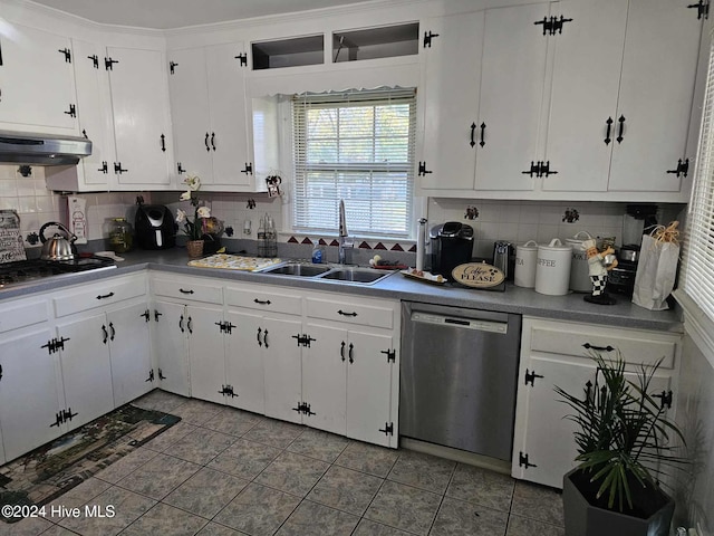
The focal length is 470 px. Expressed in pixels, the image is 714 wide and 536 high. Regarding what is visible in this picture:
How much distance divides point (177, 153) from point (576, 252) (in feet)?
8.91

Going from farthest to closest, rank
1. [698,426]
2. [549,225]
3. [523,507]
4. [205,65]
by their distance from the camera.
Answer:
[205,65] > [549,225] > [523,507] > [698,426]

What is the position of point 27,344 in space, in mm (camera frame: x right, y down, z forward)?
(-1758, 408, 2480)

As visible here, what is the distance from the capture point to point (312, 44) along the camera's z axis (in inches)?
120

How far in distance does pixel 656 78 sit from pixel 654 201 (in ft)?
1.82

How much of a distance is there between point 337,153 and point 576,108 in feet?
5.04

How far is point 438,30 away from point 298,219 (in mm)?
1578

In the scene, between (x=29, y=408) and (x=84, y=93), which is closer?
(x=29, y=408)

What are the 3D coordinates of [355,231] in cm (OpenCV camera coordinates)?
(-1, -25, 326)

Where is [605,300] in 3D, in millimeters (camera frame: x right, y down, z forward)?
(1174, 156, 2199)

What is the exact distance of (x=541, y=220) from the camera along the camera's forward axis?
8.78 feet

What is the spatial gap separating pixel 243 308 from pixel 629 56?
7.97 feet

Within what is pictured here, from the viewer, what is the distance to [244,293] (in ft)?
9.41

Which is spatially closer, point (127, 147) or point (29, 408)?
point (29, 408)

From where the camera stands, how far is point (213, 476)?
7.82 ft

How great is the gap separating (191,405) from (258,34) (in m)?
2.45

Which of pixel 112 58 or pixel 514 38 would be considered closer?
pixel 514 38

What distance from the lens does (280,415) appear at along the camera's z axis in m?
2.88

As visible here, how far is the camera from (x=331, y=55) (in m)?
2.80

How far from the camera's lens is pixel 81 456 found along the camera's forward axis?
2531mm

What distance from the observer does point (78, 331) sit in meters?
2.73

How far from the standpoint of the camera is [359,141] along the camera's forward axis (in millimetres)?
3129

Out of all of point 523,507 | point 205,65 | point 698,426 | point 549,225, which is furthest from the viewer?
point 205,65
